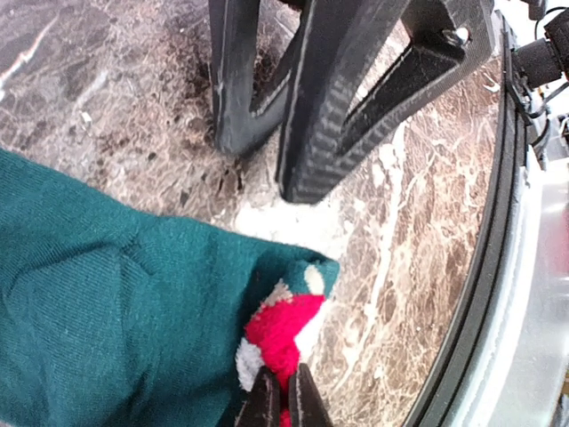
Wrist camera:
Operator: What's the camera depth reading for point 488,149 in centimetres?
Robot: 20.8 cm
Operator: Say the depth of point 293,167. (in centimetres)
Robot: 7.1 cm
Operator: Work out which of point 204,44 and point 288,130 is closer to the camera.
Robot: Point 288,130
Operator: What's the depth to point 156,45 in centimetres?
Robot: 9.6 cm
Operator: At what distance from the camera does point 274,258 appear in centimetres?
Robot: 9.8 cm
